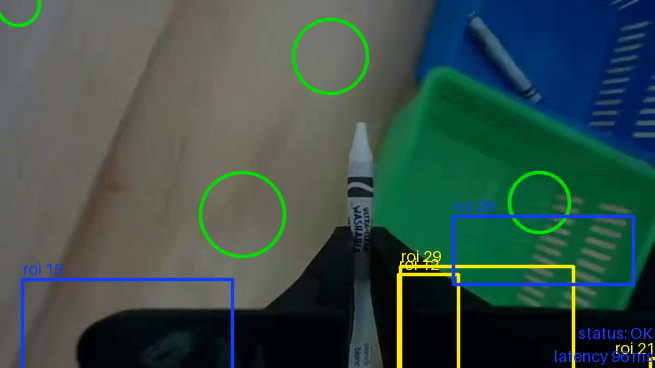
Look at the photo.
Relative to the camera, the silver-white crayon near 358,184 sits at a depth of 9.7 cm.
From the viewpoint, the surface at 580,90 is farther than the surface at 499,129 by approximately 5.5 cm.
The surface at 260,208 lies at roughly 18.1 cm from the camera.
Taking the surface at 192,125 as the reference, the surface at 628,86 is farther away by 3.5 cm.
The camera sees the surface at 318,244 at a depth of 19.2 cm.
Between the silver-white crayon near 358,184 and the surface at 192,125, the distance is 10.9 cm.
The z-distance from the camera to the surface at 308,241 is 19.0 cm.
